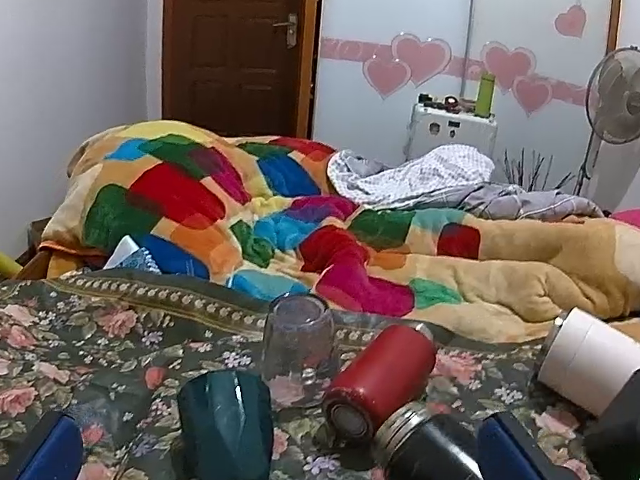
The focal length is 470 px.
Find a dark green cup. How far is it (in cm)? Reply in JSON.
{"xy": [226, 437], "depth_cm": 31.2}
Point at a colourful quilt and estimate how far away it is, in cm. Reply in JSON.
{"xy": [318, 241], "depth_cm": 84.6}
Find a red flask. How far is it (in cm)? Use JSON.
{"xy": [378, 382], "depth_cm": 36.3}
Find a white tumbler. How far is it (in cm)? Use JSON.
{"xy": [597, 366], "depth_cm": 36.2}
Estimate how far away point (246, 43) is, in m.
2.60
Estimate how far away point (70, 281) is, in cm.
71.7
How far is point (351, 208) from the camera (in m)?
0.97
